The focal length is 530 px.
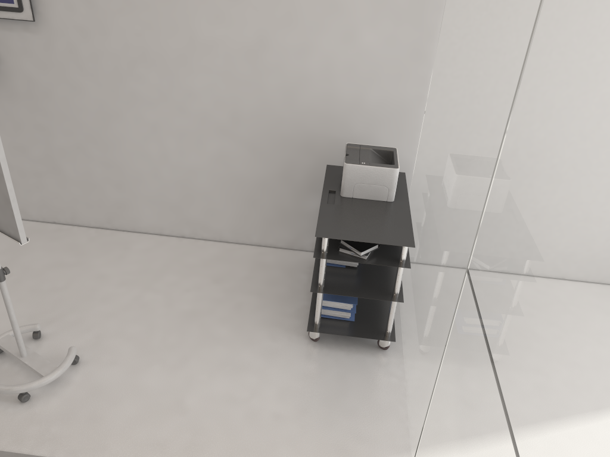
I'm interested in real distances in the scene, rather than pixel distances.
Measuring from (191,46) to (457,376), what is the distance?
276 cm

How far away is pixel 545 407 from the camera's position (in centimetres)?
123

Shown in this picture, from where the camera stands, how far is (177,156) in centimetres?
406

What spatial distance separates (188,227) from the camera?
4387 millimetres

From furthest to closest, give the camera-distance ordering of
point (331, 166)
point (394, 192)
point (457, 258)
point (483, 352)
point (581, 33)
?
1. point (331, 166)
2. point (394, 192)
3. point (457, 258)
4. point (483, 352)
5. point (581, 33)

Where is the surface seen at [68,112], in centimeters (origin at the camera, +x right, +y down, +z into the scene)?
(-177, -87, 396)

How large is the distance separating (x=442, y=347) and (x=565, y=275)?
121 cm

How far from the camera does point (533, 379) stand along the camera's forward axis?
1.32m

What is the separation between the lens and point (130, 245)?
4296 mm

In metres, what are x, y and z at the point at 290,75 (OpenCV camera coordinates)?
(-0.10, -1.05, 3.64)

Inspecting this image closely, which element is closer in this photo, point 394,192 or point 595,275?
point 595,275

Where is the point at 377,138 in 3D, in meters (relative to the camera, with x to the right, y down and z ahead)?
(0.52, -0.65, 3.81)

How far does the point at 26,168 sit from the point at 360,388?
3.14 metres

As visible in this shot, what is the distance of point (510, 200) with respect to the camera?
1.64 m

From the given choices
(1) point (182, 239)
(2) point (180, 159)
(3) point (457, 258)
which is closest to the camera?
(3) point (457, 258)

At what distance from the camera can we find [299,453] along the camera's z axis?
278 centimetres

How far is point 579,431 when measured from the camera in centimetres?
106

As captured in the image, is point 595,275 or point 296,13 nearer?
point 595,275

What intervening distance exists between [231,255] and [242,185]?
22.9 inches

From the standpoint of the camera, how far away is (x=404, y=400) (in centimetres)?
312

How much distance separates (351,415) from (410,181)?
1.79 meters

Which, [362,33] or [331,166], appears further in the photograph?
[331,166]

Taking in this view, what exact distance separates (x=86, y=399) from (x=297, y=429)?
120cm
